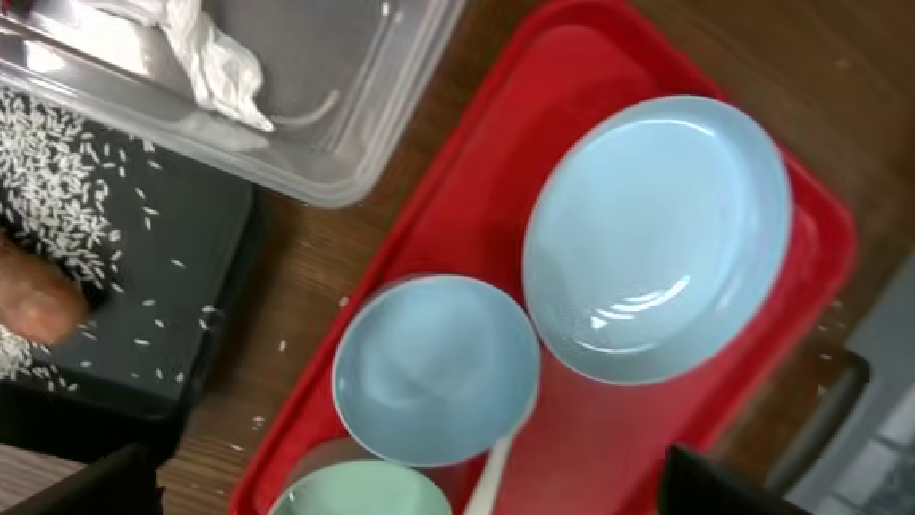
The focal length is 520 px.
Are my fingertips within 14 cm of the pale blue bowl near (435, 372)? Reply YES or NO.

NO.

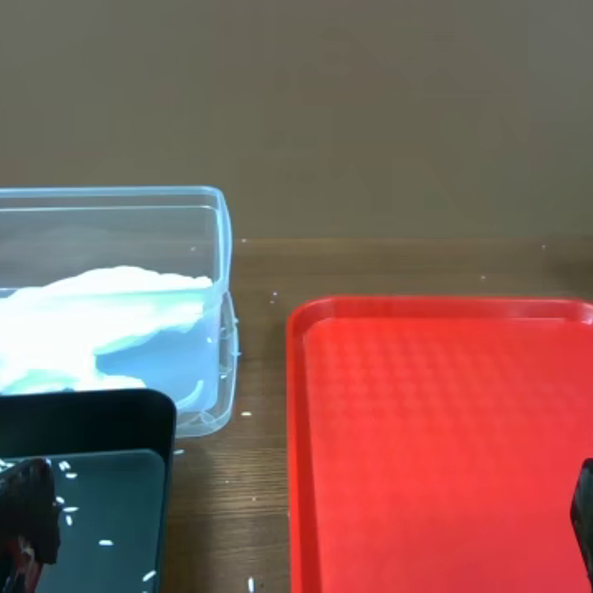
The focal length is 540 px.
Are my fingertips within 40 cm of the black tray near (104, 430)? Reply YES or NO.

YES.

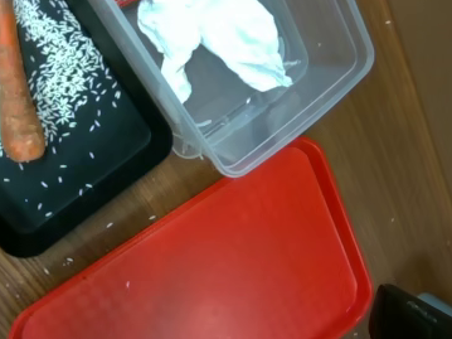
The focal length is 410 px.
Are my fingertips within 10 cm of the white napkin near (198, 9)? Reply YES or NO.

NO.

